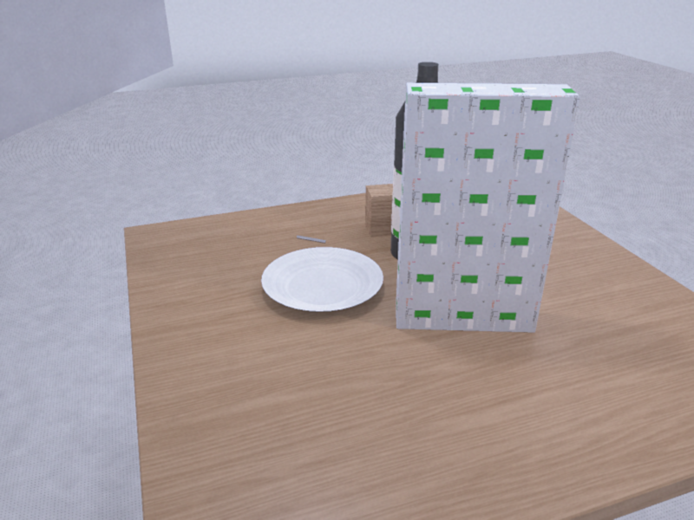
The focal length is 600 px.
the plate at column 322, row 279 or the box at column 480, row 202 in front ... The box.
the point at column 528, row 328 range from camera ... 0.822 m.
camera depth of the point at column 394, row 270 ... 0.970 m.
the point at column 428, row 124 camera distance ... 0.688 m.
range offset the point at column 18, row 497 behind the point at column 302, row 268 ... 0.519 m.
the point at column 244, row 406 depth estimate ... 0.703 m.
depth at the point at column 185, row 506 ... 0.585 m.
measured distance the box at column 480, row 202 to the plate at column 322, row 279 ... 0.306 m.
